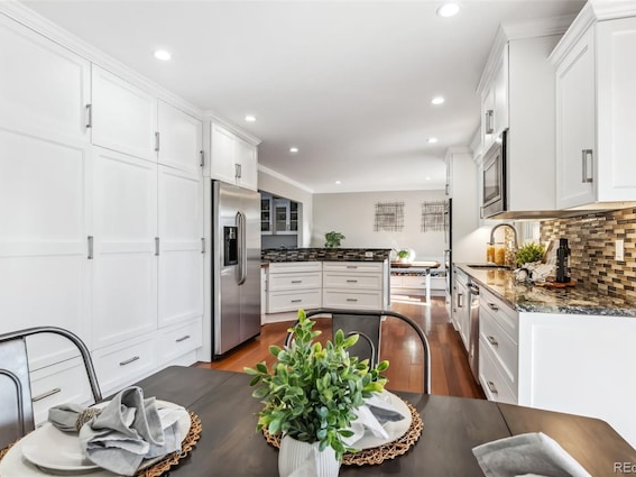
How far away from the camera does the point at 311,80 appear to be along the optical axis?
8.70ft

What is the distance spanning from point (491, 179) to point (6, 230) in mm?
2807

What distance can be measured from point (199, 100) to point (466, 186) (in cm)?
333

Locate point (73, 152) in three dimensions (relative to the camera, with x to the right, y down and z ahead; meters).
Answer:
(-1.45, -0.51, 2.16)

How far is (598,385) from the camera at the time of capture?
1459 mm

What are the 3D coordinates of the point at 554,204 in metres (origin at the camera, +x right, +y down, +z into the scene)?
(1.33, -0.19, 1.96)

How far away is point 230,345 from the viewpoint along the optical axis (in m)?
3.54

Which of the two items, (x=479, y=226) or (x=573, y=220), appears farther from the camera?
(x=479, y=226)

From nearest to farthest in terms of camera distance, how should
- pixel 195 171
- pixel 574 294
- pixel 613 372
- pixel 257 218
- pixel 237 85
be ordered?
pixel 613 372 < pixel 574 294 < pixel 237 85 < pixel 195 171 < pixel 257 218

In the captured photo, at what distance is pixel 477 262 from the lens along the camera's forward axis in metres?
4.55

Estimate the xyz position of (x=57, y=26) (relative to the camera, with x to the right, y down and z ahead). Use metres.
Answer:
(-1.44, -1.18, 2.01)

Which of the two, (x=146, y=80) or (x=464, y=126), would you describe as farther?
(x=464, y=126)

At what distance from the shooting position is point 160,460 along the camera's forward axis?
72 centimetres

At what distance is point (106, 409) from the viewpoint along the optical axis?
76 centimetres

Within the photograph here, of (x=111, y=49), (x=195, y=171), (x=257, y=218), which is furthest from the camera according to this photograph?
(x=257, y=218)

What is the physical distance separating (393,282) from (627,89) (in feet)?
19.9

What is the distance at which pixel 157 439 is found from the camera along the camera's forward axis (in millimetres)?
752

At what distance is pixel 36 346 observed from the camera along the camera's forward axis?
195cm

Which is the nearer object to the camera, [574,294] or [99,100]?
[574,294]

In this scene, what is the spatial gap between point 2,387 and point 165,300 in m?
1.94

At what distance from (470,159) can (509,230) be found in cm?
103

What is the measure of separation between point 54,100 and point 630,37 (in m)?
2.83

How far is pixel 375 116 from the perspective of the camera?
3.41 metres
